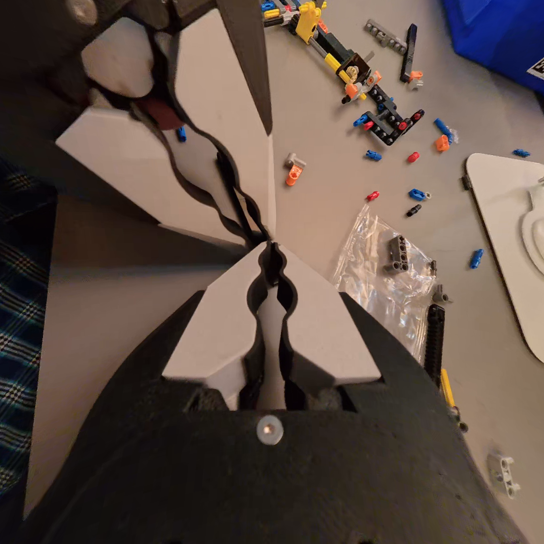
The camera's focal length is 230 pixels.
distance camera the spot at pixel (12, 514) Around 0.131m.
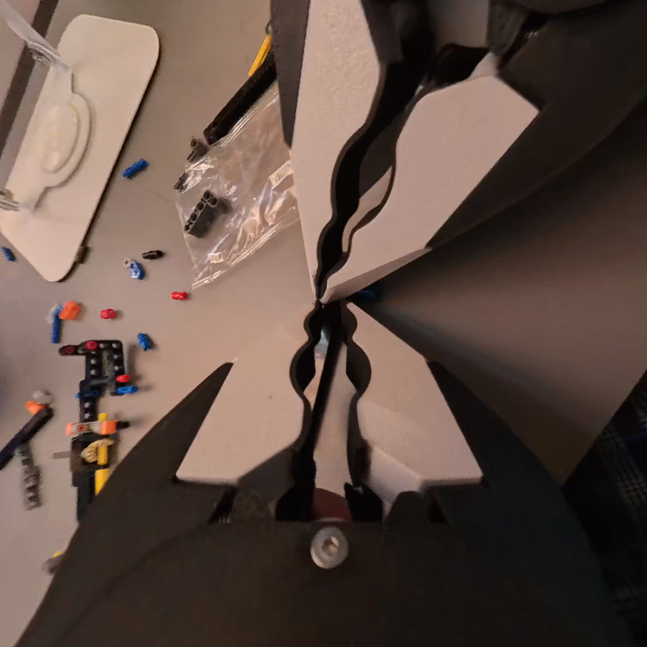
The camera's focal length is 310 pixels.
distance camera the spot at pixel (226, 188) Around 0.203m.
